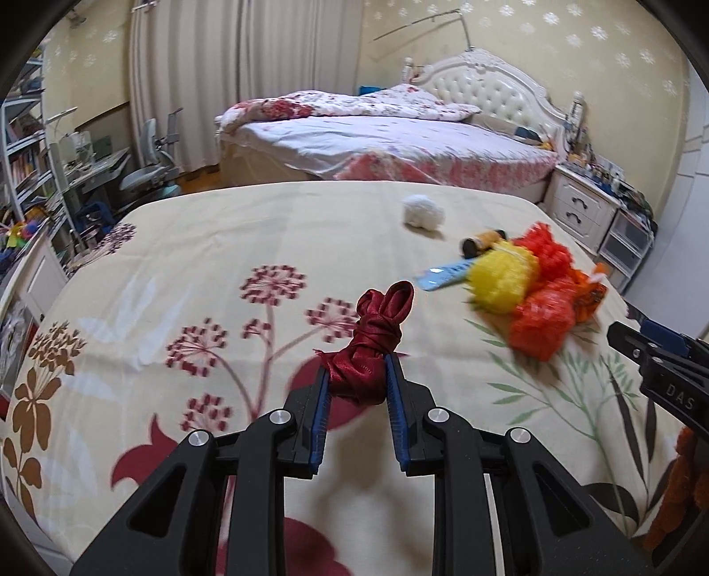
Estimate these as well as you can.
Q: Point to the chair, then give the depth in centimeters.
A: (151, 164), 148.6 centimeters
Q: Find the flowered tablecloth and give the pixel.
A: (200, 248)
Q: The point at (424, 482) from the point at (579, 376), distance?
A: 16.2 centimeters
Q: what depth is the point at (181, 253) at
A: 25.8 centimeters
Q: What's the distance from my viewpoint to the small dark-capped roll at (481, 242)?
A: 25.9 centimeters
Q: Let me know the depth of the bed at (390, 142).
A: 66.5 centimeters
